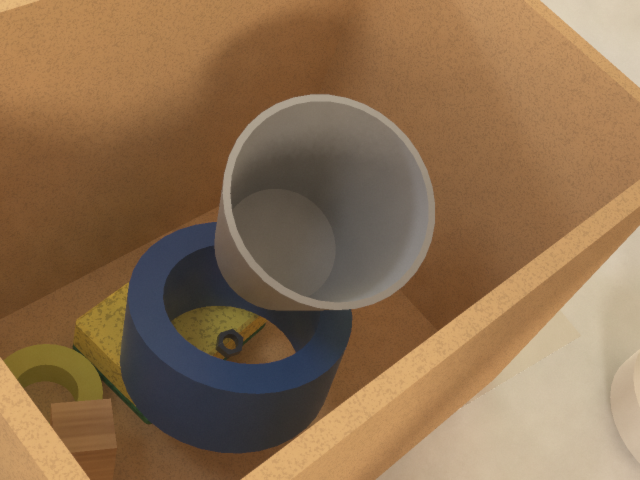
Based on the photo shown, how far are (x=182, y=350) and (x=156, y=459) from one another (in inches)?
3.70

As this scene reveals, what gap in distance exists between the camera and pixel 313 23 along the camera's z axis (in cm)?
48.0

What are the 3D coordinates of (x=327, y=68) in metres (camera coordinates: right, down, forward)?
(0.004, -0.101, 0.532)

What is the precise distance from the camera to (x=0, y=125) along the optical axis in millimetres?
365

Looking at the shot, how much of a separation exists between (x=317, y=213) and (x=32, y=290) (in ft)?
0.537

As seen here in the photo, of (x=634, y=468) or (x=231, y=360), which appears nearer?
(x=231, y=360)

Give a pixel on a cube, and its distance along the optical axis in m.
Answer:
(87, 435), 0.413 m

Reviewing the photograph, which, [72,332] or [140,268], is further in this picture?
[72,332]

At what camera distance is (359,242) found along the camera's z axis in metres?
0.428

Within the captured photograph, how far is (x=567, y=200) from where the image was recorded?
0.446m

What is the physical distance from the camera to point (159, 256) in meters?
0.439

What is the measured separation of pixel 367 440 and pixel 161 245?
17.7 cm

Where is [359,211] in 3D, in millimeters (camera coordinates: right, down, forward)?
(19, -13, 427)

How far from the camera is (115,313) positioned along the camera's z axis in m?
0.473

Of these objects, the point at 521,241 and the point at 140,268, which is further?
the point at 521,241

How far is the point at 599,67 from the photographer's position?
401 mm

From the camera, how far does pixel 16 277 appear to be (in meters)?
0.465

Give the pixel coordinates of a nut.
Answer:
(232, 336)

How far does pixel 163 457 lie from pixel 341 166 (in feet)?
0.591
